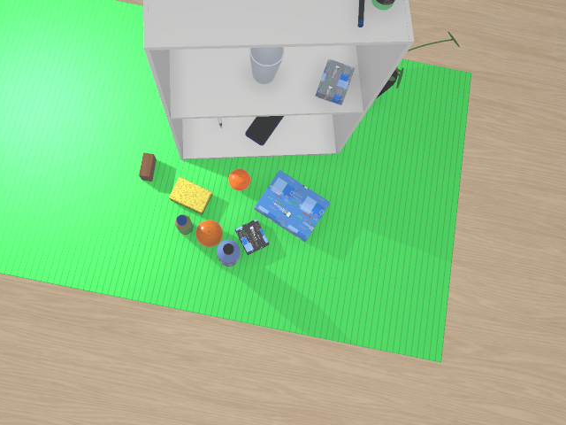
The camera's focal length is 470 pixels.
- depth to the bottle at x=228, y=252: 1.26 meters
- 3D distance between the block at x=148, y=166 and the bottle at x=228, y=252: 0.38 meters
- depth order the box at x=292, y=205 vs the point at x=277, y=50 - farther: the box at x=292, y=205
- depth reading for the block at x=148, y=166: 1.39 meters
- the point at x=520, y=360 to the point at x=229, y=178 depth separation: 0.92 meters
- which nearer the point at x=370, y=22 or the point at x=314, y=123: the point at x=370, y=22
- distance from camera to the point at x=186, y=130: 1.47 meters
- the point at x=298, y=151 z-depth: 1.49 meters
